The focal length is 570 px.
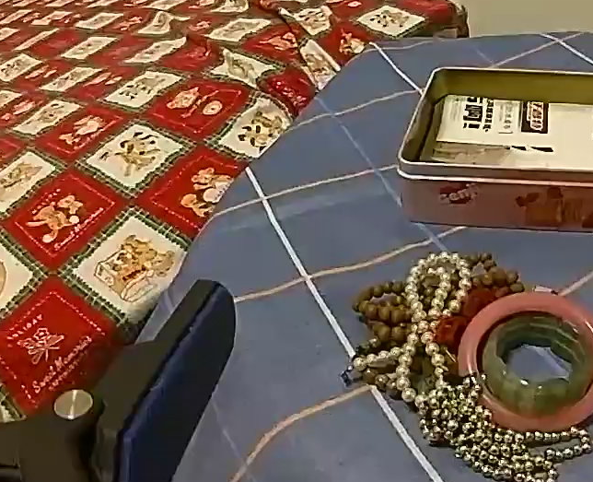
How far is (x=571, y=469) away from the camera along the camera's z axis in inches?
8.67

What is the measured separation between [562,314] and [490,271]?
0.05m

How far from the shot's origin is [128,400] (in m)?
0.09

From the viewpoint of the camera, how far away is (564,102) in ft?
1.44

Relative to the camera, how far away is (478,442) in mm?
234

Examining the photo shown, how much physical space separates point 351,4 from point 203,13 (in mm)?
243

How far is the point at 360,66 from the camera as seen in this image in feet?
1.84

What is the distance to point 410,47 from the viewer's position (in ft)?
1.92

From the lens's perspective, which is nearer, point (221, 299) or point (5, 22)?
point (221, 299)

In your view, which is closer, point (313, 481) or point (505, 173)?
point (313, 481)

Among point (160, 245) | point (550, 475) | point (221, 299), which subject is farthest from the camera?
point (160, 245)

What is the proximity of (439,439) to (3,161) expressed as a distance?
0.51m

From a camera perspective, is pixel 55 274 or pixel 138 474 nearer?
pixel 138 474

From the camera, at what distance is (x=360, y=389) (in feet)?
0.93

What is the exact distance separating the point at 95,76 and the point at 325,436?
60.9 centimetres

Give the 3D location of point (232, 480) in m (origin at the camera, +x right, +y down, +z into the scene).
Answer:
(-0.037, 0.122, 0.271)

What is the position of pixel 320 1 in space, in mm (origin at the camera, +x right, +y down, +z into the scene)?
(27, -338, 759)

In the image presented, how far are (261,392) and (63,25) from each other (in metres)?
0.92

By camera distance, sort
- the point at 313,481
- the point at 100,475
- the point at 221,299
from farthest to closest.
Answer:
1. the point at 313,481
2. the point at 221,299
3. the point at 100,475

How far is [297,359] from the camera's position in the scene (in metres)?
0.31

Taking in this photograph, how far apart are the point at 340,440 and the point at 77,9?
106.2 cm

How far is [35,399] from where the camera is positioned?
1.146 ft

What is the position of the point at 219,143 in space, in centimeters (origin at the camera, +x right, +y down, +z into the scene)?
(-7.3, -8.8, 52.1)
